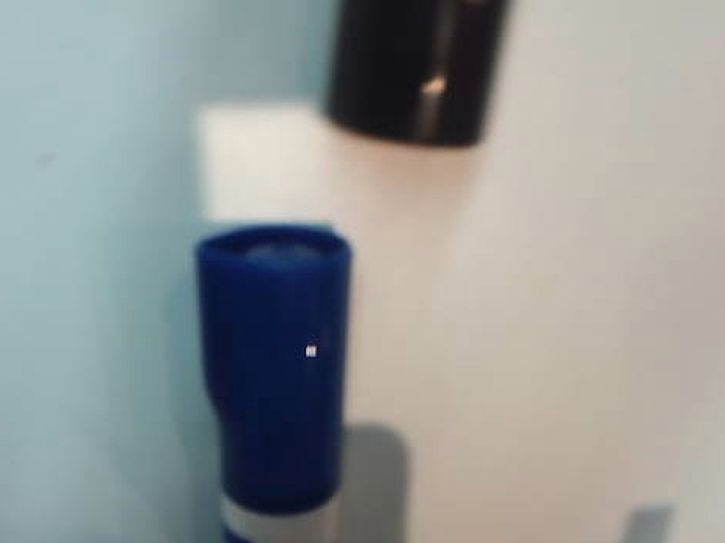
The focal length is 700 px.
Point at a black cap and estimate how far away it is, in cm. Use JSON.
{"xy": [416, 44], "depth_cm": 6.8}
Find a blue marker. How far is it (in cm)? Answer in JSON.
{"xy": [272, 281], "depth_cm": 7.2}
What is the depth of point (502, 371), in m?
0.098
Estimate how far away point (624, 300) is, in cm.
9.7
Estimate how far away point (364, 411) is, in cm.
9.7
